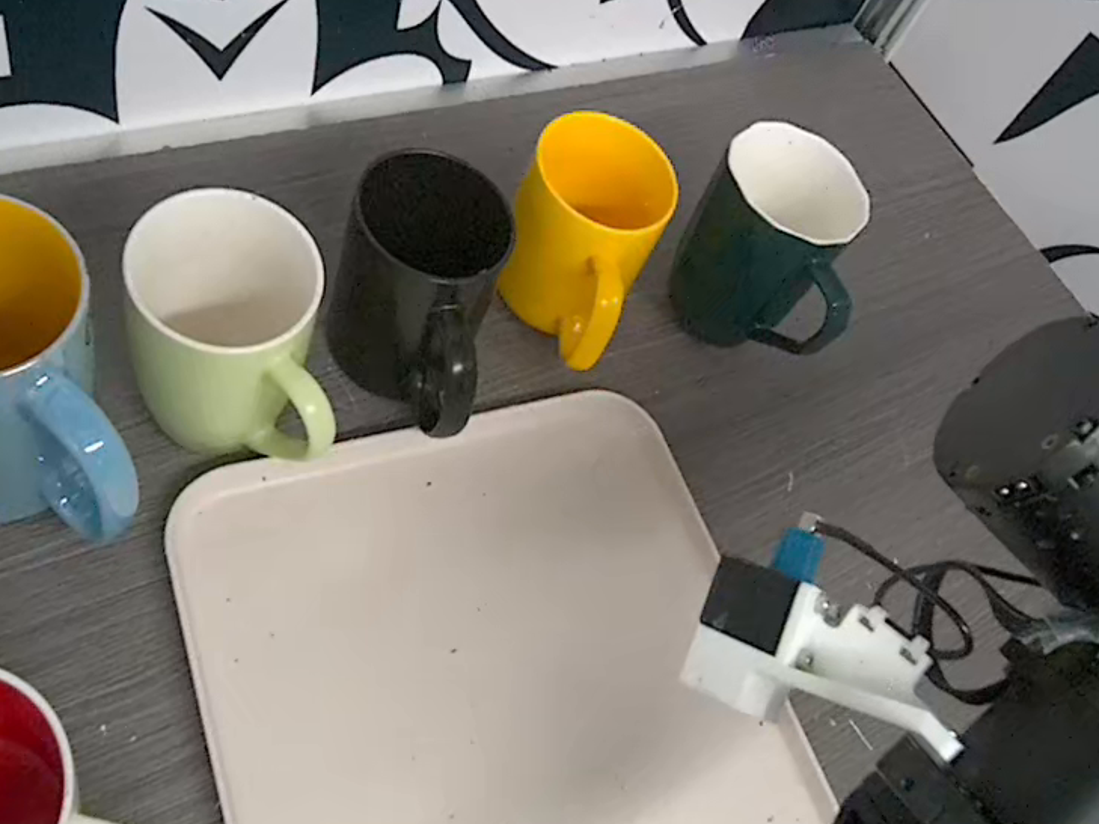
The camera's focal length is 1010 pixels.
If the robot collected items in top-down order as shown in the photo, which of the yellow mug located at [600, 164] or the handle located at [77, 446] would be collected later?

The handle

To bring the yellow mug located at [600, 164] toward the black mug located at [398, 308], should the gripper drag it leftward in the image?

Yes

After mirroring the image left-to-right, would the yellow mug located at [600, 164] sit to the left or right of the black mug located at [398, 308]?

Left

If this scene were split into depth-ordered layers for compositing, would the layer for the yellow mug located at [600, 164] sit below the layer for the handle?

Yes

Under the rule 'ignore the yellow mug located at [600, 164] unless it is the nearer of it and the handle to the lens', is the yellow mug located at [600, 164] ignored?

Yes

Would pulling the handle to the right bring it closer to the centre of the photo?

Yes

